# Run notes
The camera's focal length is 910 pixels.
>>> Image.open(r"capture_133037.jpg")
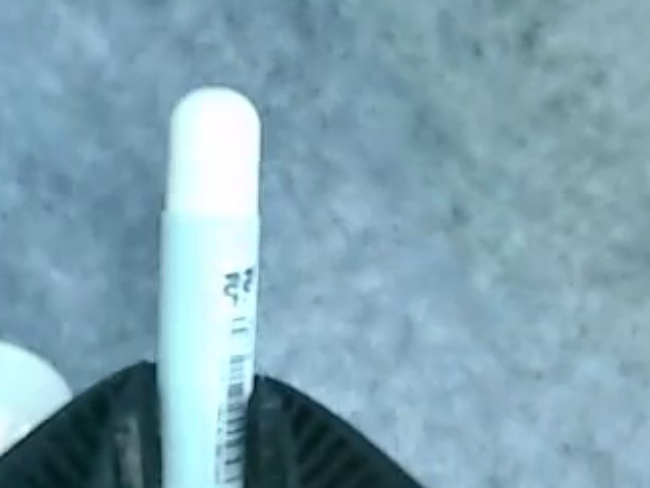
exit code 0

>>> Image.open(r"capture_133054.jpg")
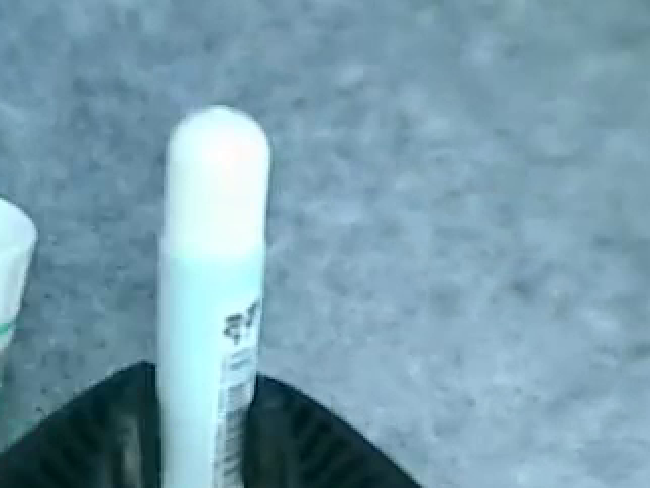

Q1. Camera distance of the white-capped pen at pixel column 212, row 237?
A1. Measured from the camera, the white-capped pen at pixel column 212, row 237 is 108 mm away.

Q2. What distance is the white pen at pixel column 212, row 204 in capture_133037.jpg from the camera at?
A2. Along the camera's viewing axis, the white pen at pixel column 212, row 204 in capture_133037.jpg is 115 mm out.

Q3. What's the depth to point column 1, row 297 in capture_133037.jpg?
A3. Point column 1, row 297 in capture_133037.jpg lies at roughly 135 mm from the camera.

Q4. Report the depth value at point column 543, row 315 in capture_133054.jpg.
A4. From where the picture was taken, point column 543, row 315 in capture_133054.jpg is about 143 mm away.

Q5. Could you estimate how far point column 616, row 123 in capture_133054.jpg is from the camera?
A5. The distance from the camera to point column 616, row 123 in capture_133054.jpg is 129 mm.

